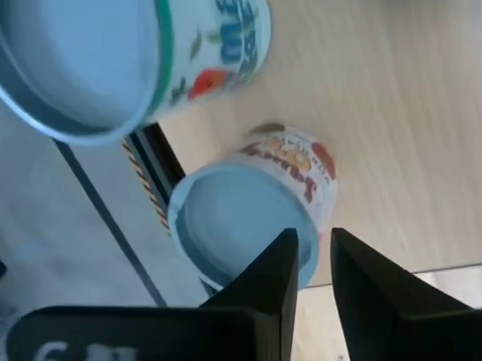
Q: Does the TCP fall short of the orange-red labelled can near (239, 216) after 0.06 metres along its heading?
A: Nope
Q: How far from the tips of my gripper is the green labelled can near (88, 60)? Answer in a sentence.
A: The straight-line distance between the gripper tips and the green labelled can near (88, 60) is 8.6 centimetres.
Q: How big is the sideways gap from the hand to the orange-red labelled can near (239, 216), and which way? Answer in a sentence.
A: To be in line with the orange-red labelled can near (239, 216), the fingertips should slide 2.8 centimetres to the left.
